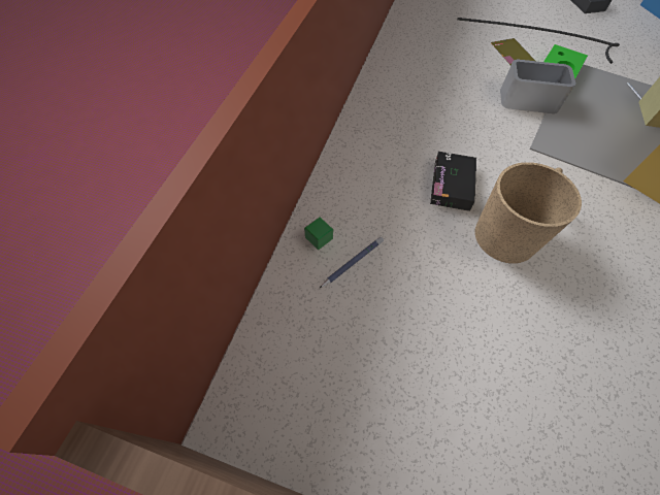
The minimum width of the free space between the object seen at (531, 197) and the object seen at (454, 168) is 1.7 centimeters.
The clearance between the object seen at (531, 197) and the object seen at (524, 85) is 19.6 centimeters.
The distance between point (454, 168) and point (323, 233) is 22.4 centimeters.
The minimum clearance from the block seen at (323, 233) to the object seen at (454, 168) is 15.3 centimeters.
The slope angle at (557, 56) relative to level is 4 deg.
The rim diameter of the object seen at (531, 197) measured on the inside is 8.8 centimeters.
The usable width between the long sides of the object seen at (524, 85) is 4.7 centimeters.
